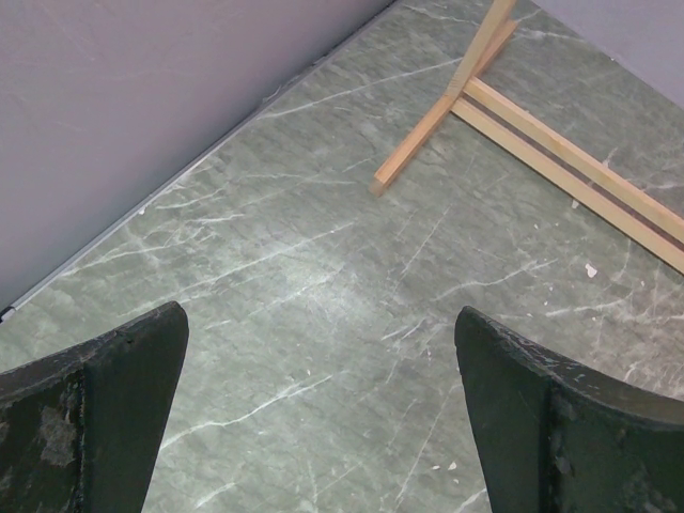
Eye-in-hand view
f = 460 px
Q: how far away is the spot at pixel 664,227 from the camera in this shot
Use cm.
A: about 41.4 cm
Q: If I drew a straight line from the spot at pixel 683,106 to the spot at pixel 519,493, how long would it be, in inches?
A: about 24.0 in
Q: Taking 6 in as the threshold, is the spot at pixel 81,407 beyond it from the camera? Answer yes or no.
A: no
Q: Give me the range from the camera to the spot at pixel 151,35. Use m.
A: about 0.297 m
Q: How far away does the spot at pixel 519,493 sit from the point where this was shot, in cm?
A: about 9.6 cm
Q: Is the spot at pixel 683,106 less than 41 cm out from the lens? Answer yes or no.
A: no
